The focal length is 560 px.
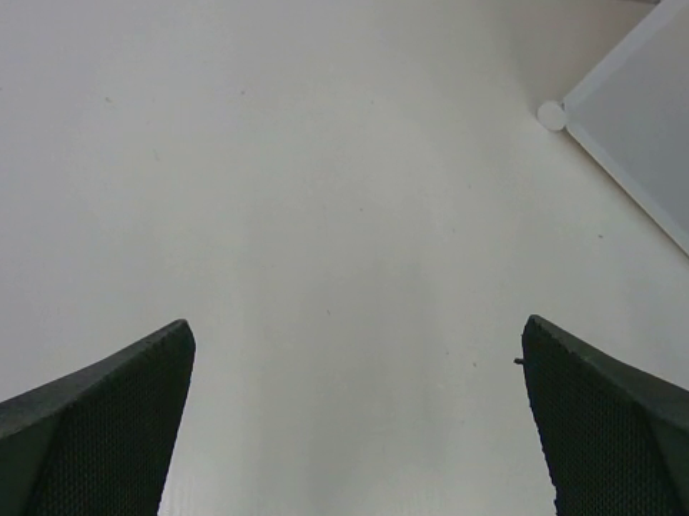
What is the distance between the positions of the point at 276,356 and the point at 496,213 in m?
0.276

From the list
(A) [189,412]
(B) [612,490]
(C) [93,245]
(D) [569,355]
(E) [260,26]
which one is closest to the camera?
(B) [612,490]

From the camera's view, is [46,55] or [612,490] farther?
[46,55]

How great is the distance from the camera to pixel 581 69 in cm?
69.3

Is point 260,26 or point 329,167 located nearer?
point 329,167

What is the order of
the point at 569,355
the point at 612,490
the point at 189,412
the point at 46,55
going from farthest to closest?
1. the point at 46,55
2. the point at 189,412
3. the point at 569,355
4. the point at 612,490

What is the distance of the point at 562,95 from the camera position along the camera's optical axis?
67.1 cm

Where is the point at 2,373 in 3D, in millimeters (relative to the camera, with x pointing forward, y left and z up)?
(444, 270, -91)

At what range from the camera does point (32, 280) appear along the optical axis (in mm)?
474

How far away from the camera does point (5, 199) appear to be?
49.4cm

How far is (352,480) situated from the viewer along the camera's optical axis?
1.530 ft

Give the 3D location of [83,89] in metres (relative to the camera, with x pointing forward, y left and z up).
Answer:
(0.547, 0.253, 0.164)

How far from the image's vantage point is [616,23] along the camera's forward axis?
73.9 centimetres

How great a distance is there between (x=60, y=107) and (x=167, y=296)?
0.215m

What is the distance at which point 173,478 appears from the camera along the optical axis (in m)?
0.441

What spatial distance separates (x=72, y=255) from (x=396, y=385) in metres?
0.306

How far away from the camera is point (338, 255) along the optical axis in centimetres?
53.8

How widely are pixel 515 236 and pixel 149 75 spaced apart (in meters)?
0.410

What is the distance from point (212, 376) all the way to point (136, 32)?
1.200 ft

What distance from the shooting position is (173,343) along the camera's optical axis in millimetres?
133

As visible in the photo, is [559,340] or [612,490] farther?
[559,340]

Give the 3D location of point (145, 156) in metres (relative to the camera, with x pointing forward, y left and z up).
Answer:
(0.534, 0.189, 0.096)

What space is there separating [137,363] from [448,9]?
2.222 ft
